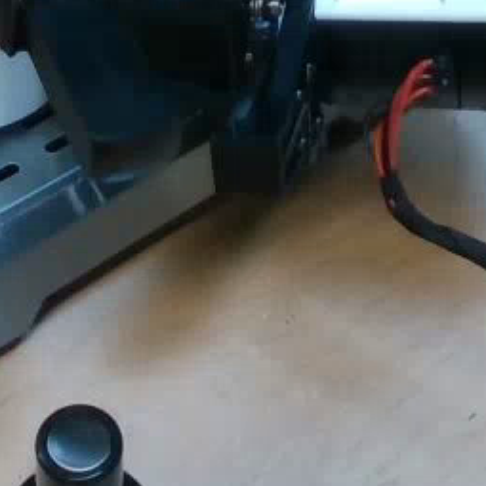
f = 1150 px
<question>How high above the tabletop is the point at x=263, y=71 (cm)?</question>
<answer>12.6 centimeters</answer>
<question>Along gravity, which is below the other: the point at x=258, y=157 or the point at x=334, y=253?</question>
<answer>the point at x=334, y=253</answer>
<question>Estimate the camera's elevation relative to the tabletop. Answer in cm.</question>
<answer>36.0 centimeters</answer>
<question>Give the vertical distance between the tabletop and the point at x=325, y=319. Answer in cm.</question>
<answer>0.0 centimeters</answer>
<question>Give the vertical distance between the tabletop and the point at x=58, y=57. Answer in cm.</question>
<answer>19.2 centimeters</answer>
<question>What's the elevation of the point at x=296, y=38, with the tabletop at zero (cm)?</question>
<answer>13.1 centimeters</answer>
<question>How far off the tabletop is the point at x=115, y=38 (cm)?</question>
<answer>19.2 centimeters</answer>
